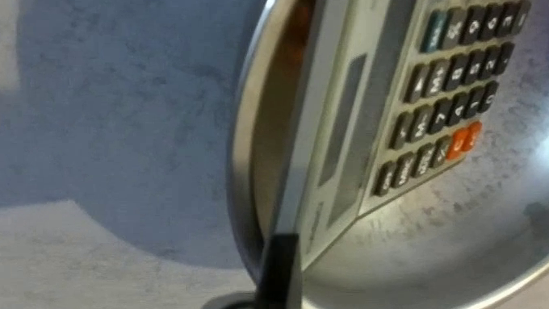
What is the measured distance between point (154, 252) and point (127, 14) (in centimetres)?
9.9

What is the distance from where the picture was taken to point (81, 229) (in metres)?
0.23

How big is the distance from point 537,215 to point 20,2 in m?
0.20

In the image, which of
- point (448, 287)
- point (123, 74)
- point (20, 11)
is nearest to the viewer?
point (20, 11)

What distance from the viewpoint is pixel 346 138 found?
159 millimetres

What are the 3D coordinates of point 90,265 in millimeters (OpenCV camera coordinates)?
(-70, 43, 237)

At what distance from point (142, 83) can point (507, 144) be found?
14.9 cm

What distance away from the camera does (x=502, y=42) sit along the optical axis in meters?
0.21

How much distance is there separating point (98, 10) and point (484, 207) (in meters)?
0.17

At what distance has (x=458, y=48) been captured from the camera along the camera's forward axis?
192 mm

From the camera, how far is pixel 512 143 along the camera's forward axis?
0.24 m

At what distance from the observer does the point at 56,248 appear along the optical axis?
0.23 meters

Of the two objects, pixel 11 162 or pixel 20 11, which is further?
pixel 11 162

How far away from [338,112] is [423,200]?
4.29 inches

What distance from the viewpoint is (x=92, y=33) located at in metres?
0.19

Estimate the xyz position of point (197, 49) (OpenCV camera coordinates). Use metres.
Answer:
(-0.025, -0.035, 0.206)

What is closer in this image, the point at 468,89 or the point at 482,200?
the point at 468,89

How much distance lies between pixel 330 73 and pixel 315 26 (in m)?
0.01

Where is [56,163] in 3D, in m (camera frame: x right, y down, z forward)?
(-0.072, 0.003, 0.209)

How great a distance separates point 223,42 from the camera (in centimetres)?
20.8

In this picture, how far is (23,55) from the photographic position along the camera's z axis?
186 millimetres

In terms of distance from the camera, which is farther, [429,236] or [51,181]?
[429,236]

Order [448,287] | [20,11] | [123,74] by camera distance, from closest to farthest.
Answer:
[20,11], [123,74], [448,287]
